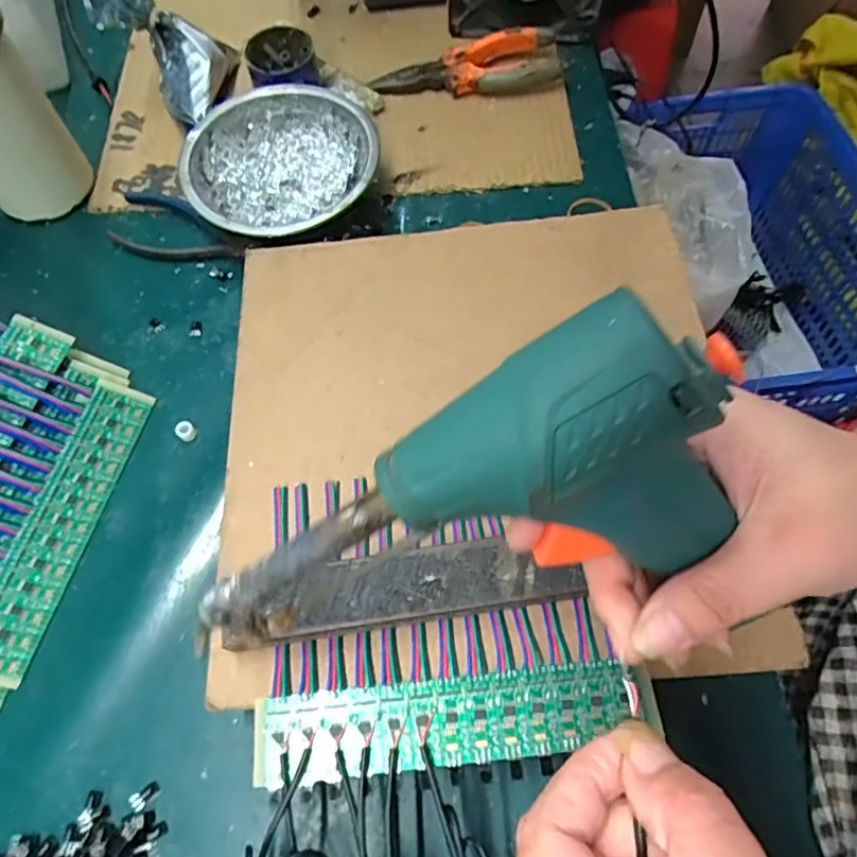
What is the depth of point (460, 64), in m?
0.45
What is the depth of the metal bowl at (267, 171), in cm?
40.9
